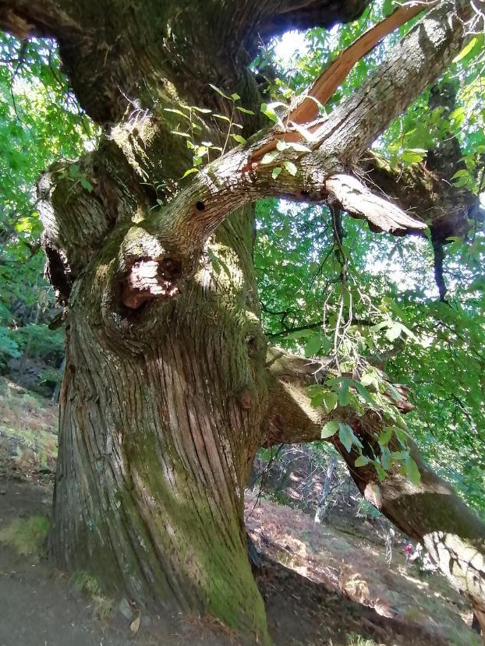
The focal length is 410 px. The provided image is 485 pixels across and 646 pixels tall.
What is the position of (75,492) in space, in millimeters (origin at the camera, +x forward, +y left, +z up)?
(2302, 937, -947)

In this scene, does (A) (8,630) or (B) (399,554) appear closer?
(A) (8,630)

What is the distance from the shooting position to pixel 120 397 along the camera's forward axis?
2.41 metres

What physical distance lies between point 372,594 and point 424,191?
5.49 m

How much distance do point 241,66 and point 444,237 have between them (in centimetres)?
261

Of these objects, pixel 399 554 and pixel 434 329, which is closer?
pixel 434 329

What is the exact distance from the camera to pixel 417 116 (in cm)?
399

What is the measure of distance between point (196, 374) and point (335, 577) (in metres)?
4.81

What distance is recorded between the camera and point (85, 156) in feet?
9.88

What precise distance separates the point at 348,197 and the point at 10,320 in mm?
10920

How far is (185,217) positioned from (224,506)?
5.58 ft

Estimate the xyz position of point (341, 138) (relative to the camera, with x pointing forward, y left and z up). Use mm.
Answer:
(1570, -387, 719)

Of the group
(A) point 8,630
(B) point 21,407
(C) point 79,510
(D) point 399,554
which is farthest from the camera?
(D) point 399,554

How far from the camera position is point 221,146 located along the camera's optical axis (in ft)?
10.8

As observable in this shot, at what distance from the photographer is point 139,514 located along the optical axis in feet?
7.12

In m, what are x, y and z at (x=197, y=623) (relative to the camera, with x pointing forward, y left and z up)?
(1.99, 0.22, -1.45)

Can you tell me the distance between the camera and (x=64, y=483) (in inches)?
93.7

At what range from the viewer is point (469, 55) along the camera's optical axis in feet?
6.57

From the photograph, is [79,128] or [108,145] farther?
[79,128]

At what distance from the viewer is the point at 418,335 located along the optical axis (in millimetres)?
4240

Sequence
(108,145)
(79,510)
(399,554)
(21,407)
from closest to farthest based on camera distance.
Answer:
(79,510)
(108,145)
(21,407)
(399,554)

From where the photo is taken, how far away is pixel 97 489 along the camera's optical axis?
225 centimetres

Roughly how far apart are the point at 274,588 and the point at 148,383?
2339 mm
